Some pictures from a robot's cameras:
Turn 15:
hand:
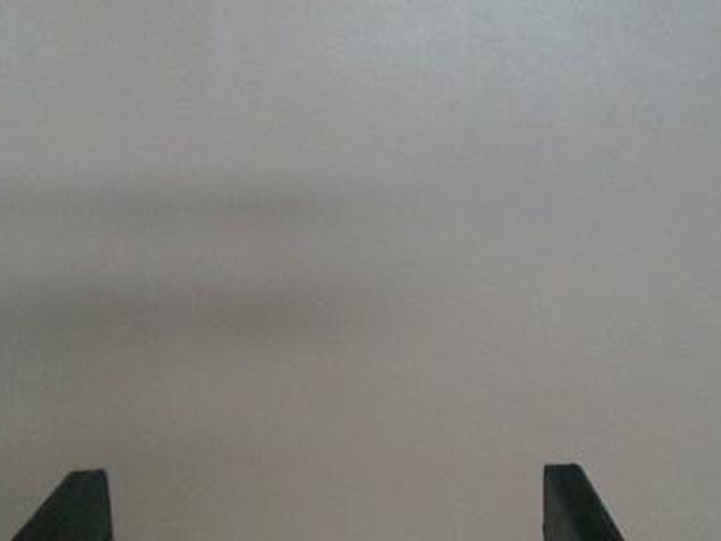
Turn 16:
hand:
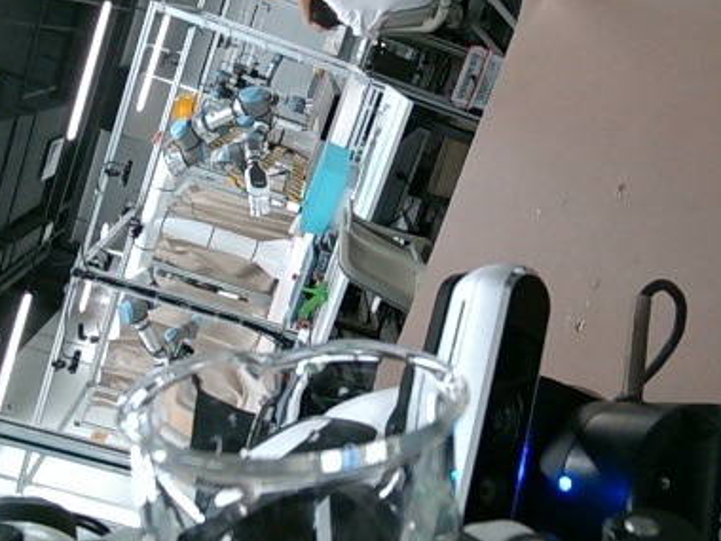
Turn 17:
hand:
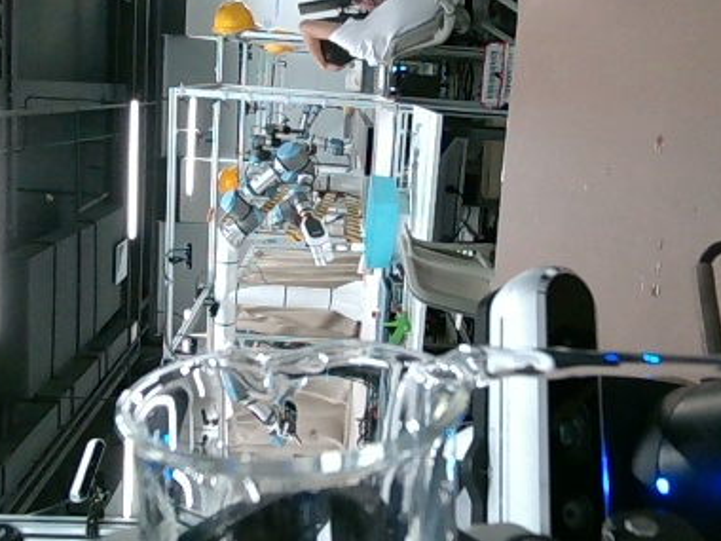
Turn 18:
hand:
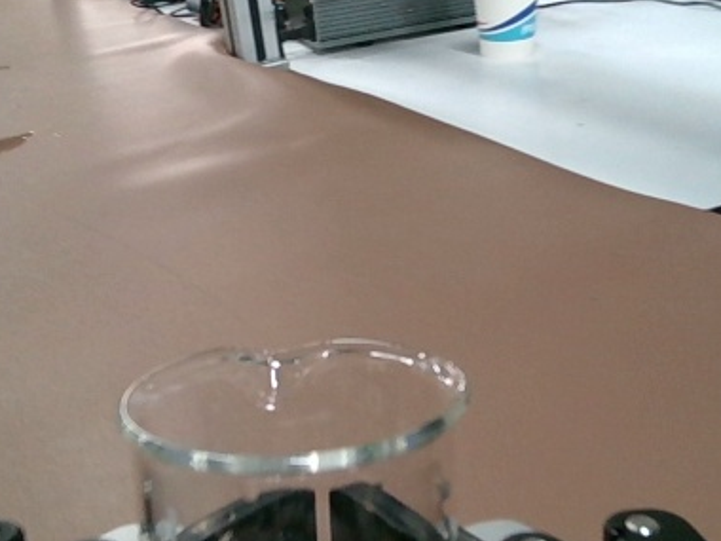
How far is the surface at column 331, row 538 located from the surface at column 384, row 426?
About 1.5 inches apart.
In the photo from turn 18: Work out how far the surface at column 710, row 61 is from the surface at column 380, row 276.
About 17.5 inches.
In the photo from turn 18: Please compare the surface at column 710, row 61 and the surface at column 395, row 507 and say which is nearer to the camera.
That would be the surface at column 395, row 507.
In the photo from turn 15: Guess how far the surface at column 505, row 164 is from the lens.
Roughly 23.7 inches.
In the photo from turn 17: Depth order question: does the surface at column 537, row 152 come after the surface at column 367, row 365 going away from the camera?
Yes.
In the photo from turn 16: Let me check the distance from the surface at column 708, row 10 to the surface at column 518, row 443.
It comes to 23.7 inches.
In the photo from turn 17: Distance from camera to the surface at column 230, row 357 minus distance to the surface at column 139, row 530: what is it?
Just about 1.5 inches.
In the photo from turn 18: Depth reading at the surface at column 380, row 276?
Roughly 13.4 inches.
